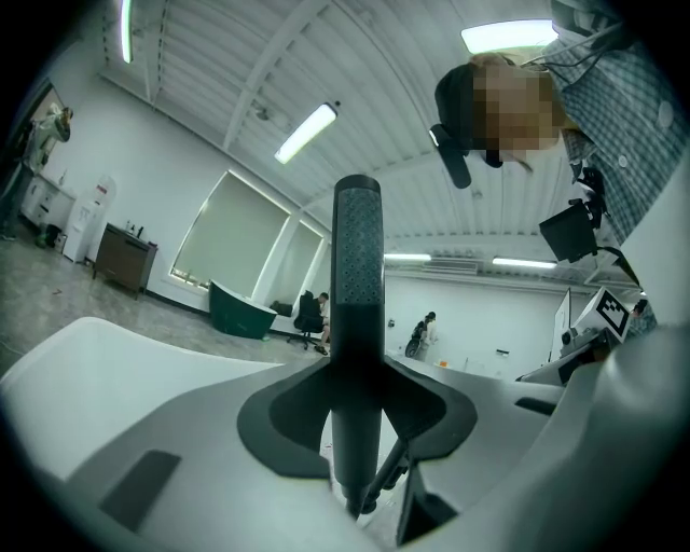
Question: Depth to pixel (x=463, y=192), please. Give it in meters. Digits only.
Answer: 1.819

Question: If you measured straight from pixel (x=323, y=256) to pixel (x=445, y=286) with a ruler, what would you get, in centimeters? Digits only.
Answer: 316.4

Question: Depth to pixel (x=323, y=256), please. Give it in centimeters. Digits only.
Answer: 392.8

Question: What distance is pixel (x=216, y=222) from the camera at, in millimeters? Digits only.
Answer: 2298

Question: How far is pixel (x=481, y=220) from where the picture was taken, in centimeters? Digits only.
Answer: 209.6

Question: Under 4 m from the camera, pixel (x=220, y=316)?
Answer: yes

